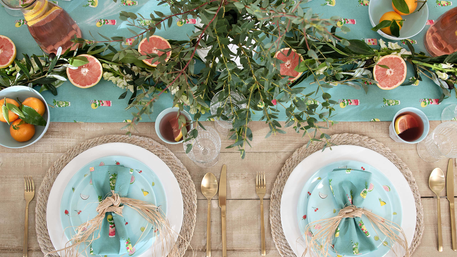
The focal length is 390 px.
**Question:** Now find how far the gold knife seen at (223, 206) is from the white charger plate seen at (295, 194). A rough figure will do.
**Answer:** around 17 centimetres

**Question:** Please determine how far apart the turquoise side plate seen at (371, 203) and the round braided placemat seen at (156, 151) are. A rough figure will do.
**Answer:** around 52 centimetres

**Question:** what is distance of the turquoise side plate seen at (371, 203) to the camera
A rough figure will do.
**Answer:** around 89 centimetres

